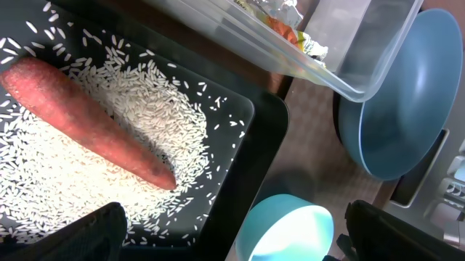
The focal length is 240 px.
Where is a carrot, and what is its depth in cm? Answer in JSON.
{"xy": [34, 82], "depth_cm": 12.5}
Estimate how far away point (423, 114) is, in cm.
33.7
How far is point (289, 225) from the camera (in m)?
0.304
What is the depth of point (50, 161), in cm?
16.1
